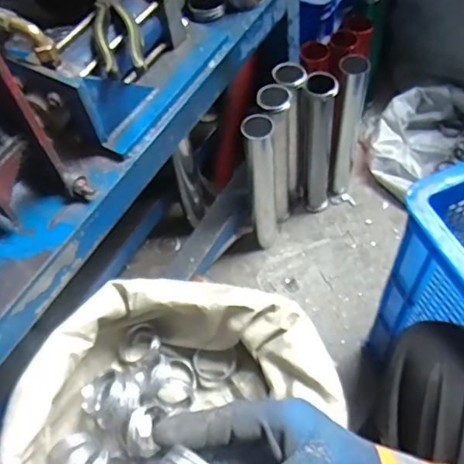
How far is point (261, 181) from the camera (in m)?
0.978
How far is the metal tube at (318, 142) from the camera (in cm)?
105.4
